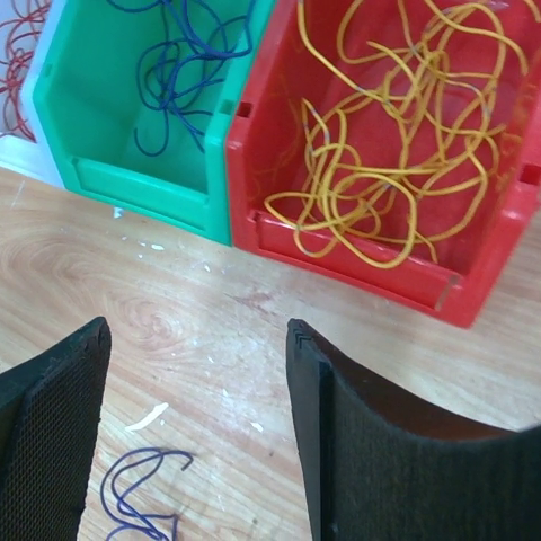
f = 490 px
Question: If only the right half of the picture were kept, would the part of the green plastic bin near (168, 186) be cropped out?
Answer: yes

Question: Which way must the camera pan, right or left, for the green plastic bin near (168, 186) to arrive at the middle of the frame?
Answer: left

